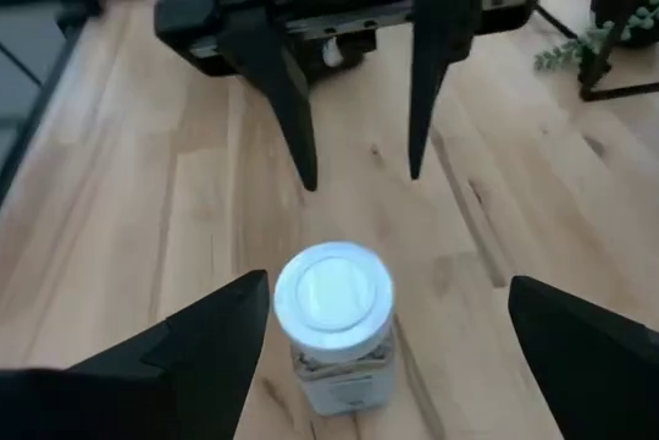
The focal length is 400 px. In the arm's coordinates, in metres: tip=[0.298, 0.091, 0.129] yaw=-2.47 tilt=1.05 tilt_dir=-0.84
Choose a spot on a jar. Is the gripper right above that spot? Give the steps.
Jar: at (333, 320)
Where the gripper would land: (400, 417)
Gap right in the picture ~ -0.021 m
Gap up in the picture ~ 0.007 m
Picture right, in the arm's axes = (cos(yaw), sin(yaw)) = (cos(-2.47), sin(-2.47)) = (-0.783, -0.622)
Picture up, in the arm's axes = (-sin(yaw), cos(yaw)) = (0.622, -0.783)
Move = gap right * picture right + gap up * picture up = -0.021 * (-0.783, -0.622) + 0.007 * (0.622, -0.783) = (0.021, 0.008) m
Goal = tip + move = (0.298, 0.091) + (0.021, 0.008) = (0.319, 0.099) m
Distance to move = sqrt(0.021**2 + 0.008**2) = 0.022 m
Lined up (within 0.02 m)? 0.022 >= 0.02, so no
